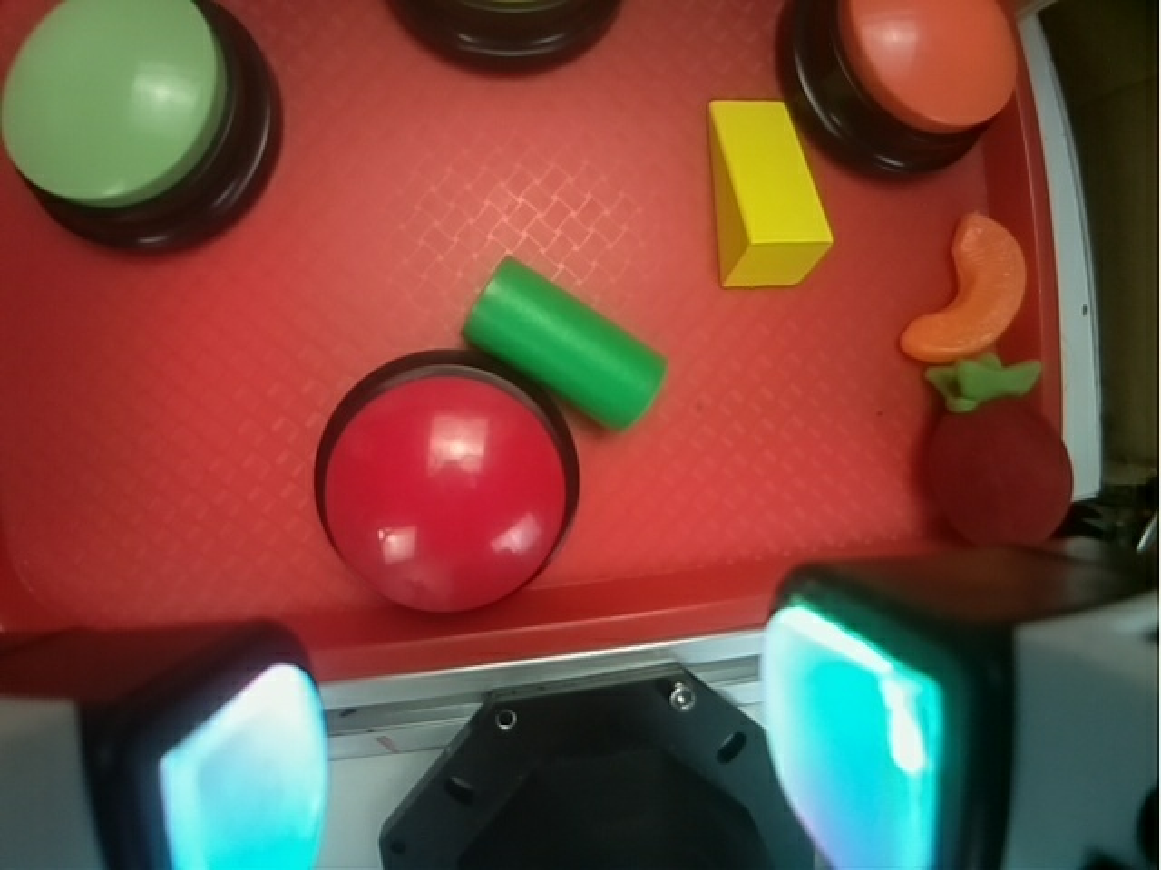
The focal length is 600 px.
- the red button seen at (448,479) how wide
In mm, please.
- 70 millimetres.
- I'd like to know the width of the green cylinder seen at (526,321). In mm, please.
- 26 millimetres.
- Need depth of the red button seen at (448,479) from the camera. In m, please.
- 0.167 metres.
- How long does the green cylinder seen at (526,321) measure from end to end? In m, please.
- 0.059 metres.
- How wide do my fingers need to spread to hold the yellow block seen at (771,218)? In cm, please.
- 3.1 centimetres.
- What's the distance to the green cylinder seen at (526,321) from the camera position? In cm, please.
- 17.4 centimetres.
